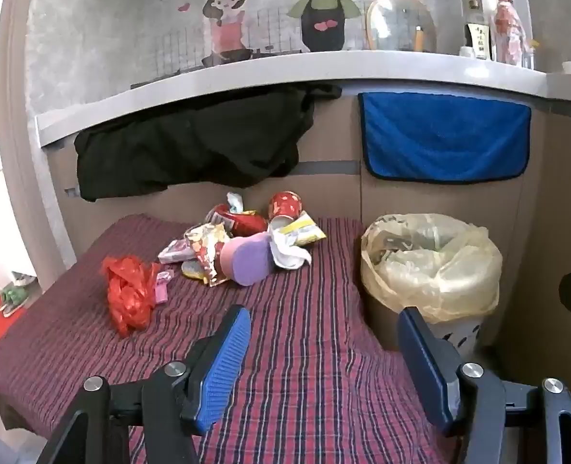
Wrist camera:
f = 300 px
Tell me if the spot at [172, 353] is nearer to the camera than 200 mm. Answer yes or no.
No.
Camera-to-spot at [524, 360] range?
494 mm.
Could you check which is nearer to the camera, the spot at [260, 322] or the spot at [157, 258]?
The spot at [260, 322].
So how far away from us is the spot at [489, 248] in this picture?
397 mm.
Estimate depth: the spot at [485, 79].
400 mm.
